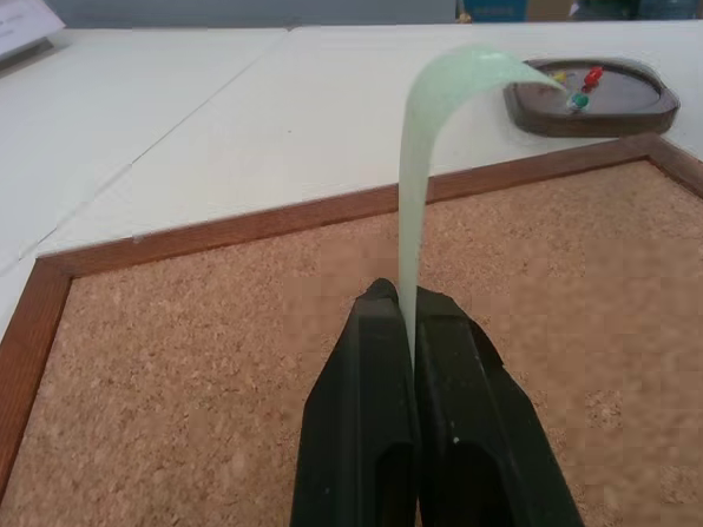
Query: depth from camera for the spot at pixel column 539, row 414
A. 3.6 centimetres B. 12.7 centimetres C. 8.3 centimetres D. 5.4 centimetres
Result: B
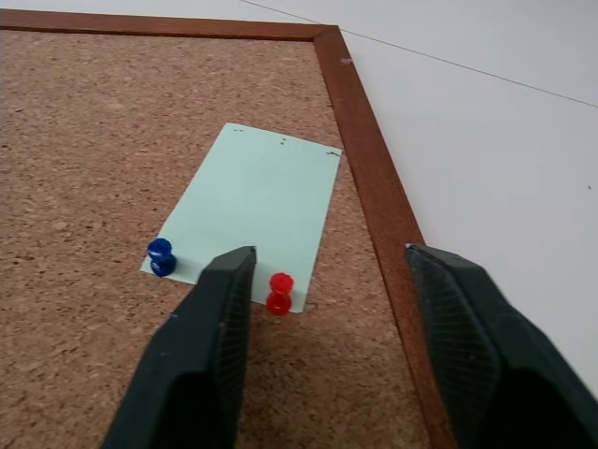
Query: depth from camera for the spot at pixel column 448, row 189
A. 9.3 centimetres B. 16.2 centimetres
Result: B
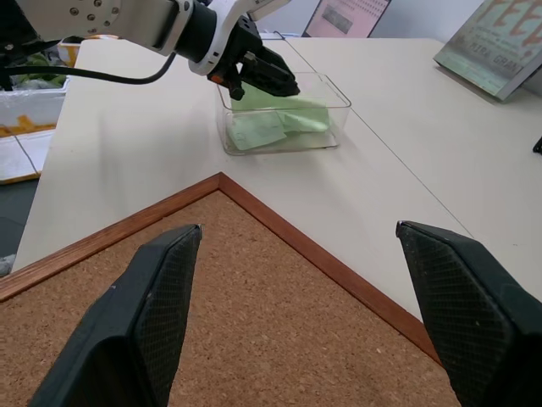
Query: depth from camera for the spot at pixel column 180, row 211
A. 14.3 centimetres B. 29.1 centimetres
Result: B
